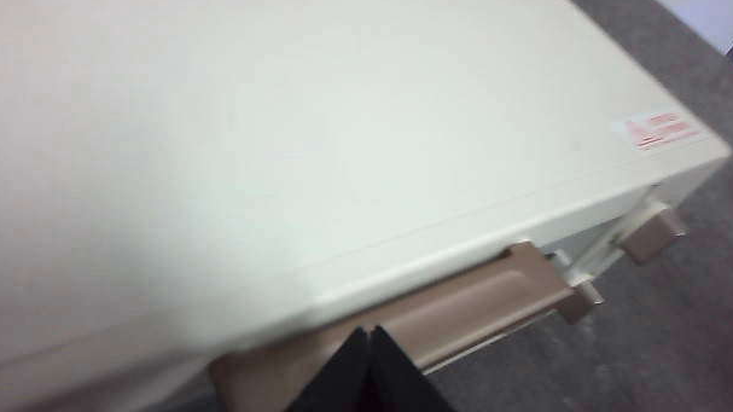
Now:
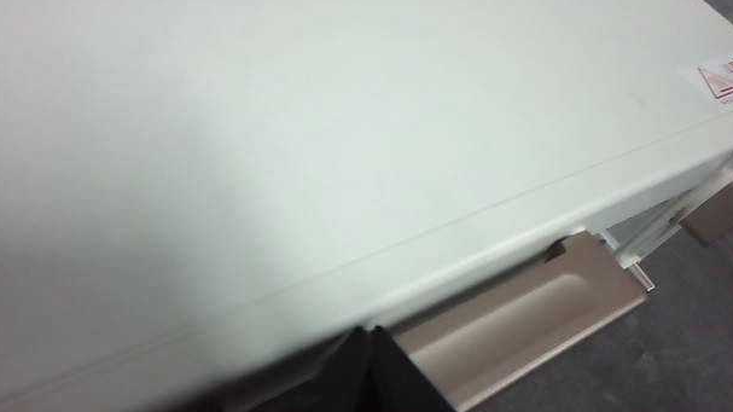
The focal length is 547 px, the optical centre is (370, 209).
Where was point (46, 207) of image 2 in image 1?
[146, 203]
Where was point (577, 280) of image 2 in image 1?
[520, 275]
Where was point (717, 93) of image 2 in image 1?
[639, 142]
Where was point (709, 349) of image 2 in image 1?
[658, 364]
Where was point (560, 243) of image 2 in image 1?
[509, 249]
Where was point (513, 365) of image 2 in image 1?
[468, 330]
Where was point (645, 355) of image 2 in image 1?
[600, 366]
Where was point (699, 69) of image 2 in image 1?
[626, 122]
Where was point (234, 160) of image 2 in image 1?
[273, 176]
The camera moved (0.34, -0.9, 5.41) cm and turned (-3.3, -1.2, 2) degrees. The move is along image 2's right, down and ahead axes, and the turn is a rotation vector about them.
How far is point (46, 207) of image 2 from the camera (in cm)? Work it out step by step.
Same point in image 1: (146, 203)
Lens distortion: small
Without the rotation = (146, 203) rotated by (3.3, 1.2, -2) degrees = (158, 179)
Parallax in x = 158 - 46 = 112 px
Pixels from centre = 158 - 370 = -212 px
Depth = (focal length * move right - pixels from centre * move ahead) / parallax = (547 * 0.34 - (-212) * 5.41) / 112 = (185.98 - (-1146.92)) / 112 = 1332.9 / 112 = 11.9 cm
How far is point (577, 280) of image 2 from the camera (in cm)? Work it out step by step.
Same point in image 1: (520, 275)
Lens distortion: small
Without the rotation = (520, 275) rotated by (3.3, 1.2, -2) degrees = (533, 238)
Parallax in x = 533 - 577 = -44 px
Pixels from centre = 533 - 370 = 163 px
Depth = (focal length * move right - pixels from centre * move ahead) / parallax = (547 * 0.34 - 163 * 5.41) / (-44) = (185.98 - 881.83) / (-44) = -695.85 / (-44) = 15.8 cm
